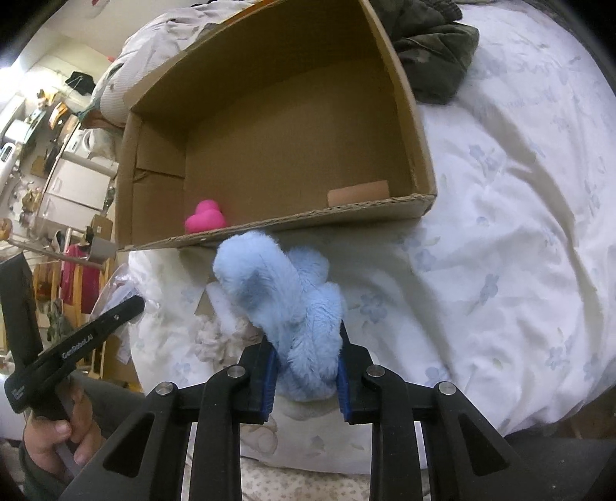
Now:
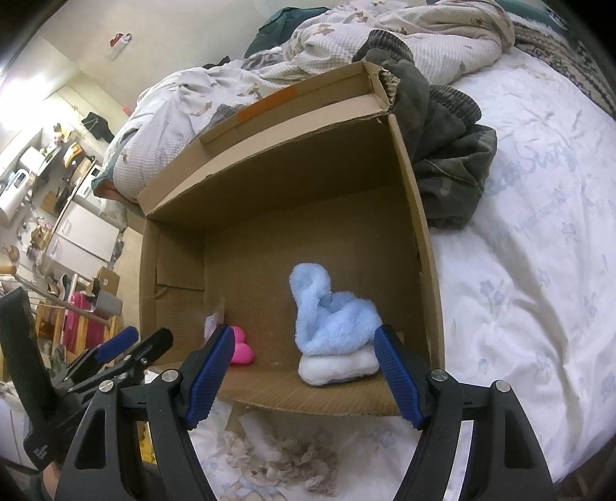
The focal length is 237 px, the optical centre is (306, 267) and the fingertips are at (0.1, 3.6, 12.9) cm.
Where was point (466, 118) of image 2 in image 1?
[445, 12]
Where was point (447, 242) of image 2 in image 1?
[431, 111]
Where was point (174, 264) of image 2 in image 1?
[156, 152]
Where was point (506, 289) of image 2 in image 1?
[497, 157]
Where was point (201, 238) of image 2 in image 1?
[185, 132]
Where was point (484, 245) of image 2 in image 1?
[471, 117]
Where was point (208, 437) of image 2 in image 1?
[181, 333]
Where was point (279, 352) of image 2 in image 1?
[254, 215]
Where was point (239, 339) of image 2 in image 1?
[213, 207]
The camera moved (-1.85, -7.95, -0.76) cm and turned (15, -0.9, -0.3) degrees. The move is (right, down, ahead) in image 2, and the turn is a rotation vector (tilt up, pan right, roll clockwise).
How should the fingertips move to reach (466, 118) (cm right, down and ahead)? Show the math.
In image 1: (445, 12)
Lens distortion: too large to triangulate
Depth: about 16.9 cm
Right of the camera: about 16.9 cm
Down from the camera: about -15.6 cm
From the fingertips = (right, down, depth) - fingertips = (16.9, -15.6, 16.9) - (0.1, 3.6, 12.9) = (16.8, -19.2, 4.0) cm
Is that point where the fingertips would close? no
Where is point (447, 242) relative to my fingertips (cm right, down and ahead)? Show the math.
In image 1: (431, 111)
Lens distortion: too large to triangulate
Depth: about 21.3 cm
Right of the camera: about 14.5 cm
Down from the camera: about -2.6 cm
From the fingertips = (right, down, depth) - fingertips = (14.5, -2.6, 21.3) - (0.1, 3.6, 12.9) = (14.4, -6.2, 8.4) cm
Is that point where the fingertips would close? no
